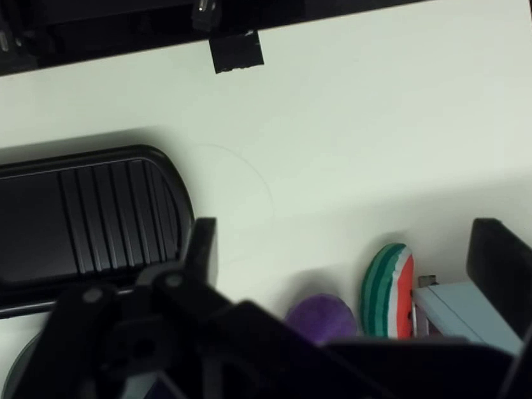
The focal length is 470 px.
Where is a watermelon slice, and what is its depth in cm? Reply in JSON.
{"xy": [385, 290], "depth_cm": 46.1}
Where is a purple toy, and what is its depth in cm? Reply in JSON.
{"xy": [322, 318], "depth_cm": 45.2}
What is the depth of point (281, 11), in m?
0.467
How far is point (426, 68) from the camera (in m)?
0.475
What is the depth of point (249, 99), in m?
0.476
